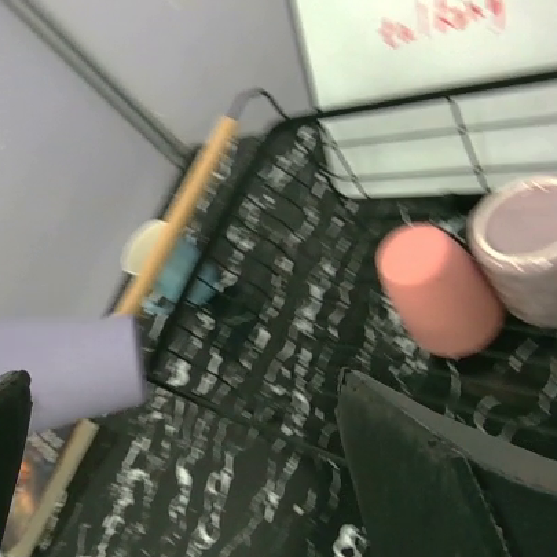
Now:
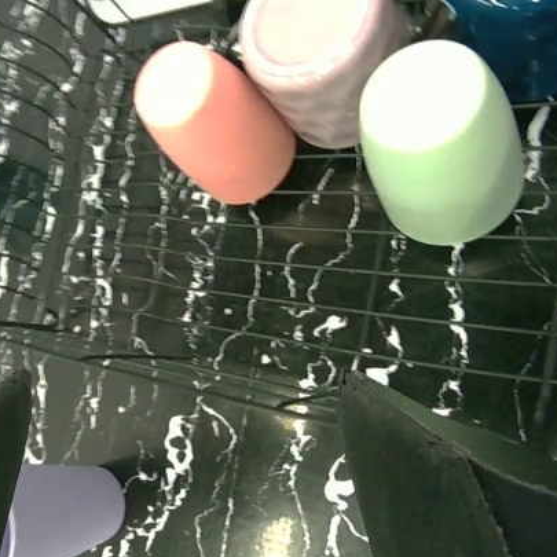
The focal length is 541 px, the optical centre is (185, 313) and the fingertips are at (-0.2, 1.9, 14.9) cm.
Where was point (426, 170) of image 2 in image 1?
out of view
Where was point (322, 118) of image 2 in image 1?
[533, 300]
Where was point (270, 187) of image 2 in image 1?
[475, 348]
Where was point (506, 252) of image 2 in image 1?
out of view
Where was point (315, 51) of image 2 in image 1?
[536, 248]
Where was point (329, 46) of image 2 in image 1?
[549, 246]
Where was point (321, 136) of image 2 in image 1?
[529, 314]
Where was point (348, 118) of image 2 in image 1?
out of view
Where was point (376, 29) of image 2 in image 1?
out of view
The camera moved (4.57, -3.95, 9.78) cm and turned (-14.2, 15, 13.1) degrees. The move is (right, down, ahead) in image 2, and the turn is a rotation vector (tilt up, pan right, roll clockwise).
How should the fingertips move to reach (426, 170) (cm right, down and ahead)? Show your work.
In image 1: out of view, so can't triangulate
Estimated depth ≈ 24.0 cm
Right of the camera = (x - centre x) * depth / focal length = (426 - 185) * 24.0 / 541 = 10.7 cm
Down from the camera = (y - centre y) * depth / focal length = (170 - 313) * 24.0 / 541 = -6.3 cm
From the fingertips = (right, down, depth) - fingertips = (10.7, -6.3, 24.0) - (-0.2, 1.9, 14.9) = (10.9, -8.2, 9.1) cm
Would closing now pinch that exact spot? no
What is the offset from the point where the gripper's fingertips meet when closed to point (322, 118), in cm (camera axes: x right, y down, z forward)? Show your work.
In image 1: (533, 300)
Lens distortion: small, but the shift is too small to rely on once the turn is undone
Estimated depth ≈ 32.0 cm
Right of the camera = (x - centre x) * depth / focal length = (322 - 185) * 32.0 / 541 = 8.1 cm
Down from the camera = (y - centre y) * depth / focal length = (118 - 313) * 32.0 / 541 = -11.5 cm
From the fingertips = (right, down, depth) - fingertips = (8.1, -11.5, 32.0) - (-0.2, 1.9, 14.9) = (8.3, -13.4, 17.1) cm
Would closing now pinch that exact spot? no
